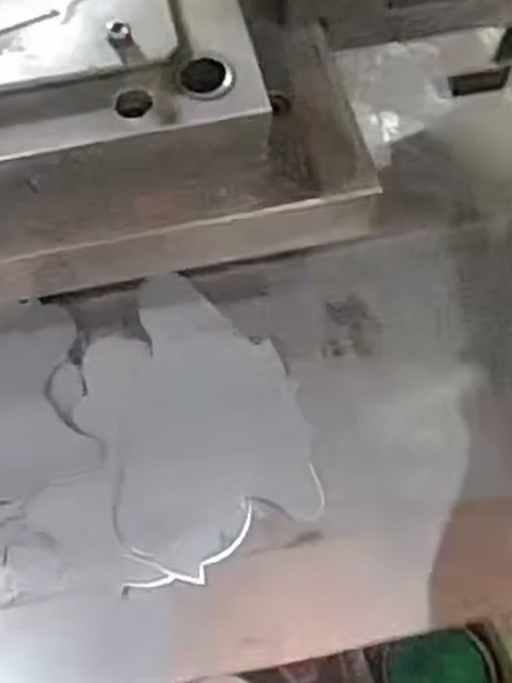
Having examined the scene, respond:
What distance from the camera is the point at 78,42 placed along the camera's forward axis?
0.46 meters

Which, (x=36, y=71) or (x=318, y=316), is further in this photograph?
(x=318, y=316)

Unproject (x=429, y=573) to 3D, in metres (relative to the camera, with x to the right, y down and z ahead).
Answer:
(0.105, 0.144, 0.556)

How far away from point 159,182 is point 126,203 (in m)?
0.02

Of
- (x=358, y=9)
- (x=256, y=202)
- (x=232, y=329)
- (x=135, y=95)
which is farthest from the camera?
(x=232, y=329)

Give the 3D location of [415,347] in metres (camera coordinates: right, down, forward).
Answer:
(0.110, 0.004, 0.621)

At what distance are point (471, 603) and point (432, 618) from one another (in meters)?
0.03

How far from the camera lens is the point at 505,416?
1.973 ft

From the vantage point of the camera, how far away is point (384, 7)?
54.5cm

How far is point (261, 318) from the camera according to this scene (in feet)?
2.00

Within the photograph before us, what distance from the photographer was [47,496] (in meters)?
0.54

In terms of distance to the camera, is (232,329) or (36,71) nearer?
(36,71)

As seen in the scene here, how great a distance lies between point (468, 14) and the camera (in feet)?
1.82

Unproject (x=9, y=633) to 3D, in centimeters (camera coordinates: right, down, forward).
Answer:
(-15.3, 18.1, 52.3)

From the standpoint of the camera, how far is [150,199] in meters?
0.47

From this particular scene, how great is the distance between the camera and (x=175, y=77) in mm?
453

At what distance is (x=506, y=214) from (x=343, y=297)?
0.469 ft

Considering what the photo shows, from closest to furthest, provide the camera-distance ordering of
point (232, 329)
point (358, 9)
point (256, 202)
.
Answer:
1. point (256, 202)
2. point (358, 9)
3. point (232, 329)

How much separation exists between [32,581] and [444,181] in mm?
418

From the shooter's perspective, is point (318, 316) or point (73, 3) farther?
point (318, 316)

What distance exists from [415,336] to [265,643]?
0.23 metres

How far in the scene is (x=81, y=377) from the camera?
1.847ft

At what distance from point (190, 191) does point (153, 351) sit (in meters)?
0.14
